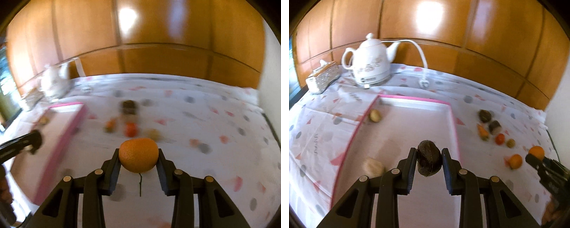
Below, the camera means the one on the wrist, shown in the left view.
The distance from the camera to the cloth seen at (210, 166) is 15.6cm.
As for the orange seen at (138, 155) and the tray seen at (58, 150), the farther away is the tray.
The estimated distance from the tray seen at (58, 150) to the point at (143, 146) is 19.5cm.
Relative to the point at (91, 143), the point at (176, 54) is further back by 13.9cm.
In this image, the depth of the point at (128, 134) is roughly 21.8cm.
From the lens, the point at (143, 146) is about 9.8cm away.
